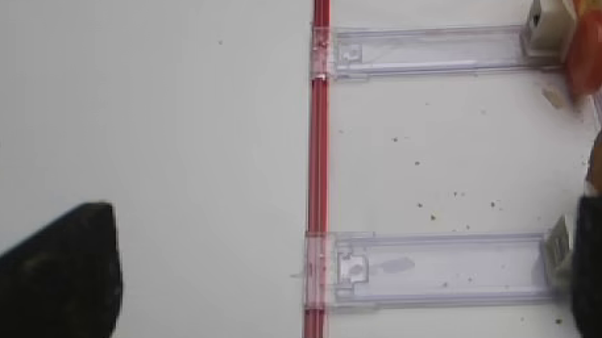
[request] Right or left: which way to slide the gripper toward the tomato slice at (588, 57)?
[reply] Right!
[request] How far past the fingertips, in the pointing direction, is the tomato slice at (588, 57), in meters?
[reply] About 0.224 m, forward only.
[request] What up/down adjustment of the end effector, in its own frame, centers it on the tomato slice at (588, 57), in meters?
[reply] Shift 0.036 m down.
